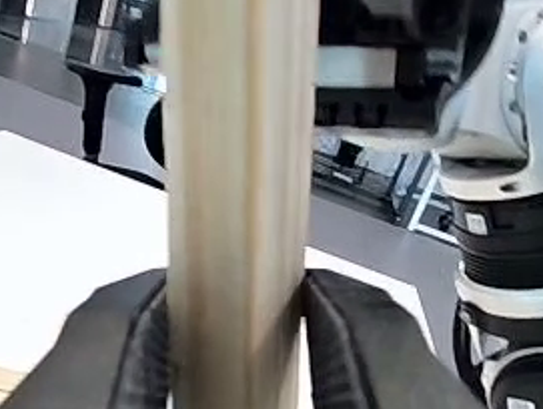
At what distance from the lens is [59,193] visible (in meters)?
0.830

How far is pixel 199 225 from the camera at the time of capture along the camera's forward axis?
0.258ft

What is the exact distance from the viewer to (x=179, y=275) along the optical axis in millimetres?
80

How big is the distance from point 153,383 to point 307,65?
0.165 feet

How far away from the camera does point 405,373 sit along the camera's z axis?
0.066m

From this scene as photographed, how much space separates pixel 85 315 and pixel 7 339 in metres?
0.451

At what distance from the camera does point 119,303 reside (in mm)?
77

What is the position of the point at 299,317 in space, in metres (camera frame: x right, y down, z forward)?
(0.005, 0.019, 0.100)

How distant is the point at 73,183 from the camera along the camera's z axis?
0.886 meters

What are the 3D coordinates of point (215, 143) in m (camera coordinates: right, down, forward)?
(-0.007, -0.007, 0.076)

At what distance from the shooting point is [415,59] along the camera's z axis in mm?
129

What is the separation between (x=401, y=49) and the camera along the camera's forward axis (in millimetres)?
128

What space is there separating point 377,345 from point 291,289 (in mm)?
25

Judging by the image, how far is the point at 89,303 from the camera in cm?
7.8

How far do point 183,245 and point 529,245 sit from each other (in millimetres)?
231

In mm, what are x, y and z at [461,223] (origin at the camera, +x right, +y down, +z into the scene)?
(88, 9, 287)

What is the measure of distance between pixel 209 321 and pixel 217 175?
20 millimetres

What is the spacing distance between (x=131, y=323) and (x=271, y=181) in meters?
0.026
